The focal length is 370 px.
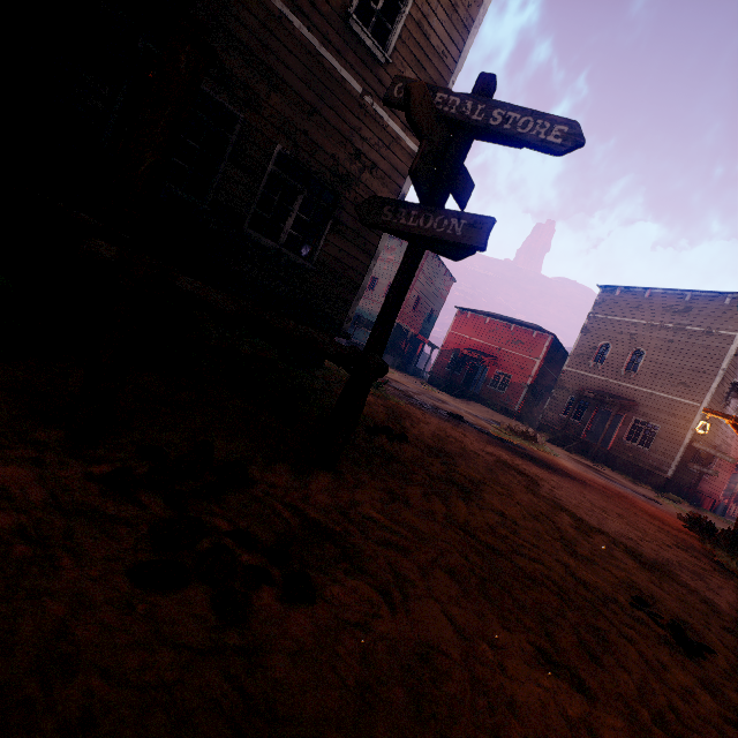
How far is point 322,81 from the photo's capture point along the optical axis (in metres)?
6.11

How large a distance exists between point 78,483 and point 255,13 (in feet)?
22.3

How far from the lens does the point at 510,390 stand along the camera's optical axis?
1096 inches

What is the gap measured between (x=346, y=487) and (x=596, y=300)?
2831cm

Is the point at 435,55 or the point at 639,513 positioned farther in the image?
the point at 639,513

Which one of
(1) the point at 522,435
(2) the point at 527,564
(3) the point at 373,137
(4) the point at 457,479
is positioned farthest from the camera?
(1) the point at 522,435

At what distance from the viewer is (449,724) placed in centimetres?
112

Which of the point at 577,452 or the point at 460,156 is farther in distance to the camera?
the point at 577,452

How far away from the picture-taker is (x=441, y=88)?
3.10 metres

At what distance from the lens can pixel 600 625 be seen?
2.17 m

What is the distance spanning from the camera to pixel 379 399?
8023mm

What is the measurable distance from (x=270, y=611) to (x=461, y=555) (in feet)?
4.69

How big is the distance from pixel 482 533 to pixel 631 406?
23710mm

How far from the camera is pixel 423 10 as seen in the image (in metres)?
6.76

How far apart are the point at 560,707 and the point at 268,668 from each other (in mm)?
1176

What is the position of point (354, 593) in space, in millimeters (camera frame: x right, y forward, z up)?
(-60, 1524, -927)

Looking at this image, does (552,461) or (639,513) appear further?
(552,461)

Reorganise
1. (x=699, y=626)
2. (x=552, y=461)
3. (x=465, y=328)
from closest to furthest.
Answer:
(x=699, y=626), (x=552, y=461), (x=465, y=328)

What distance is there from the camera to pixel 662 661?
81.7 inches

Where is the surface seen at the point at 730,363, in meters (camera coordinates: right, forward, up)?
(18.57, 18.95, 0.27)

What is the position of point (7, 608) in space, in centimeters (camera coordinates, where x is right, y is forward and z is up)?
(-90, 92, -60)

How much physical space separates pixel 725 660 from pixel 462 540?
1.92 m

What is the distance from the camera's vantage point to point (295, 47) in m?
5.75
